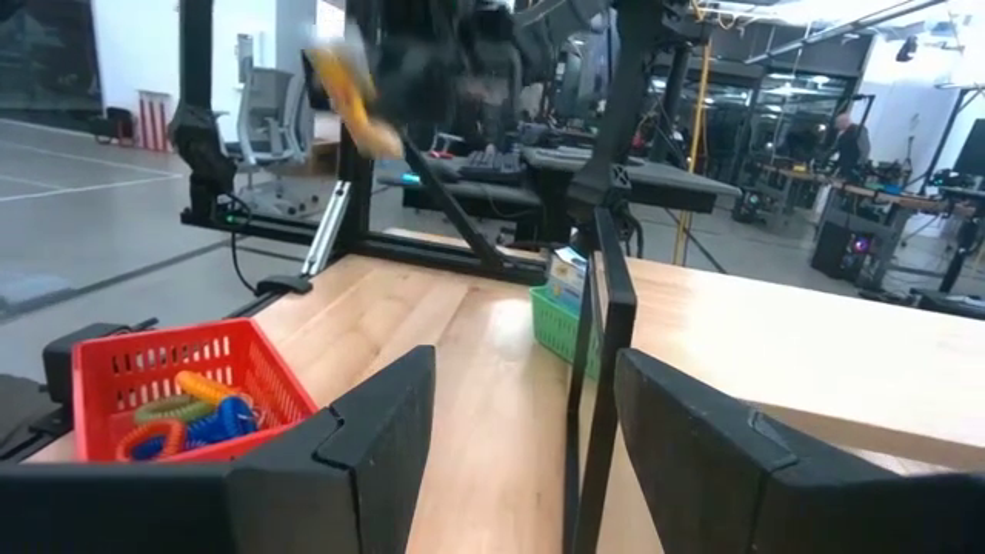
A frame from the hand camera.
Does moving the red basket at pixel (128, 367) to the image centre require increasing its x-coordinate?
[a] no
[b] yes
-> b
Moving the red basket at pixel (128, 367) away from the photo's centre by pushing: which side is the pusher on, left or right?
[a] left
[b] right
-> b
